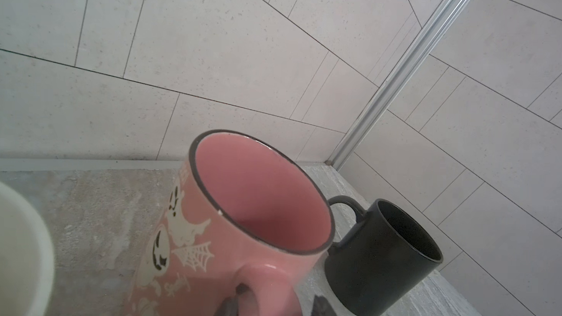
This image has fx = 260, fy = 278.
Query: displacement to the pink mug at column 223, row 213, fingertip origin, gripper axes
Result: Left by 19 mm, up by 25 mm, forward by 21 mm.
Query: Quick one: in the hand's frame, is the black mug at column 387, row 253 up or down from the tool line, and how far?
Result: Down by 98 mm.
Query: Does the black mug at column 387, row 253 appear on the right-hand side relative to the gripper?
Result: Yes.
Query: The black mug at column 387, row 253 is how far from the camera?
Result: 249 mm.
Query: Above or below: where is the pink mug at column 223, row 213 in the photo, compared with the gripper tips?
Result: Above.
